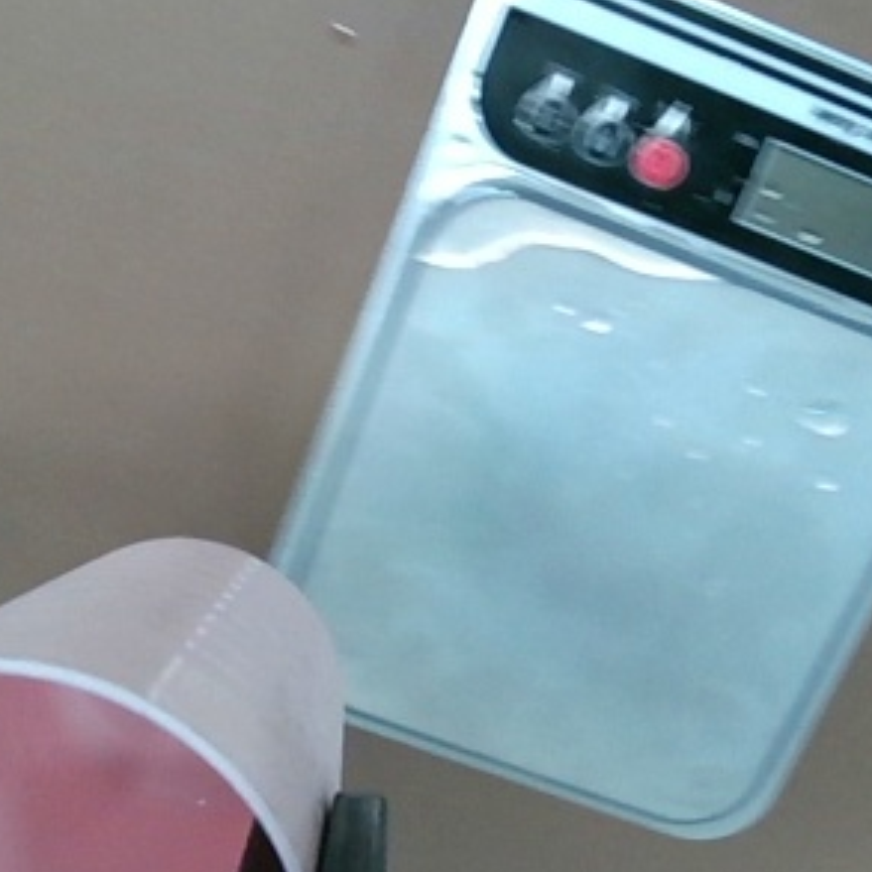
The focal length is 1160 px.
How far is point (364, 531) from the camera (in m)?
0.292
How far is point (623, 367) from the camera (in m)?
0.274
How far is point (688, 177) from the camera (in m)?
0.268
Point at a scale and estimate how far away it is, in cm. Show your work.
Pixel: (644, 424)
Edges: (495, 771), (793, 37)
Apparent span = √((793 − 495)² + (771 − 37)²) = 792 px
Actual span ≈ 19.9 cm
Distance from the camera = focal length × actual span ÷ apparent span = 1160 × 19.9 ÷ 792 = 29.1 cm
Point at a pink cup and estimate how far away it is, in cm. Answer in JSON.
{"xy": [49, 781], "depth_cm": 21.3}
